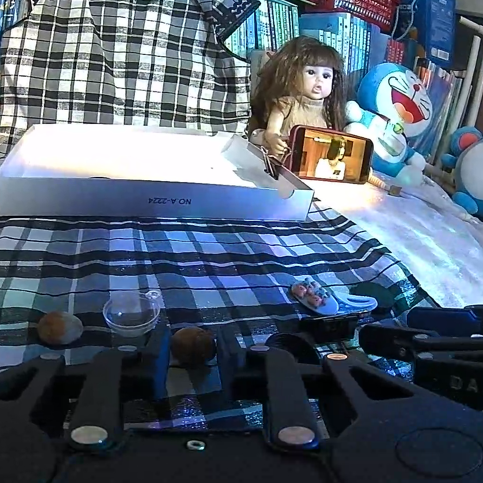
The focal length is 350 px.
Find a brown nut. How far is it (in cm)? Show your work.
Pixel: (192, 346)
Endpoints: (191, 326), (194, 367)
Size in pixels = √((194 − 191)² + (367 − 326)²) = 41 px
True size ≈ 2.1 cm
Distance = focal length × true size ÷ size in pixels = 350 × 2.1 ÷ 41 = 17.9 cm
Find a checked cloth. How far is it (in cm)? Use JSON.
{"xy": [56, 262], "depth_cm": 22.7}
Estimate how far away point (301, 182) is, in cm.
35.4
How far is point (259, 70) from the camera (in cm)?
58.1
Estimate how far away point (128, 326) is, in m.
0.187
